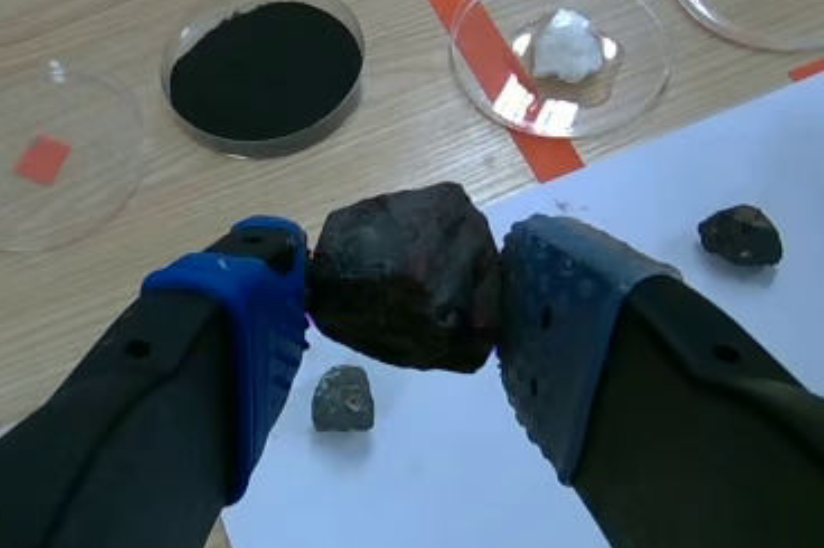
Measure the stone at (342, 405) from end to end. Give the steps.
Real span ≈ 2.2 cm
Opposite edges: (342, 365), (342, 430)
Span in the image = 430 − 365 = 65 px
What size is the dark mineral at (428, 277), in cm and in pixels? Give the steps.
Real span ≈ 3.0 cm
Opposite edges: (307, 277), (500, 277)
Span in the image = 500 − 307 = 193 px
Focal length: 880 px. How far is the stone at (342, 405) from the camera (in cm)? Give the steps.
Depth = focal length × real span / span in the image = 880 × 2.2 / 65 = 29.8 cm
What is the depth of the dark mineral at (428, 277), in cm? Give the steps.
Depth = focal length × real span / span in the image = 880 × 3.0 / 193 = 13.7 cm
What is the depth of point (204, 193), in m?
0.36
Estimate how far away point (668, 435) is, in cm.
10.3
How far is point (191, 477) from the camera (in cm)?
11.0
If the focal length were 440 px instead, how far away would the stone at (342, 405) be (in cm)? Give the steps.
Depth = focal length × real span / span in the image = 440 × 2.2 / 65 = 14.9 cm
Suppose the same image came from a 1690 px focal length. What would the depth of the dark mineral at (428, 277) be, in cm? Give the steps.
Depth = focal length × real span / span in the image = 1690 × 3.0 / 193 = 26.3 cm
